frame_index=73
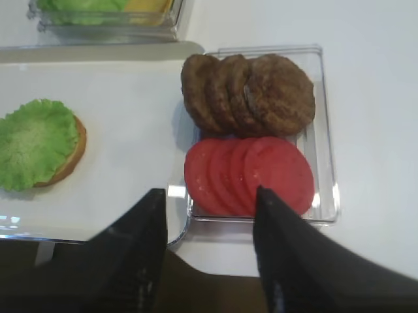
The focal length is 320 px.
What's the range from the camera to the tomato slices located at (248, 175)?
29.7 centimetres.

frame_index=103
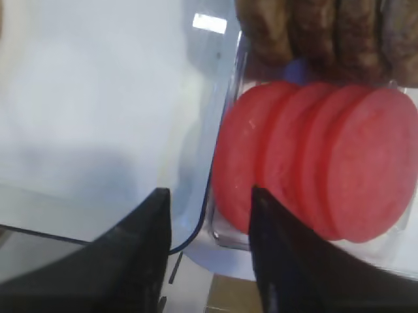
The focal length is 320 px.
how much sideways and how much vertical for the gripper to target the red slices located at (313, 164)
5.0 centimetres to the right; 0.4 centimetres up.

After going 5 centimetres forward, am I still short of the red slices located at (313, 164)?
No.

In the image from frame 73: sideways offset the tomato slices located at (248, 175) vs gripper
3.7 centimetres to the right.

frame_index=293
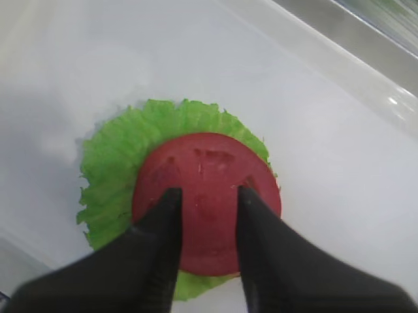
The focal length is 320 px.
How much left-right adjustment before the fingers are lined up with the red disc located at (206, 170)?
0.2 centimetres to the left.

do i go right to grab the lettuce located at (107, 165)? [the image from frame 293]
No.

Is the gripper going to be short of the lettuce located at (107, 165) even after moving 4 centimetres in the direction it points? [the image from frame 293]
Yes.

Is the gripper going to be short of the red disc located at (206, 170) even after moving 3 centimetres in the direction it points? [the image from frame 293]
Yes.

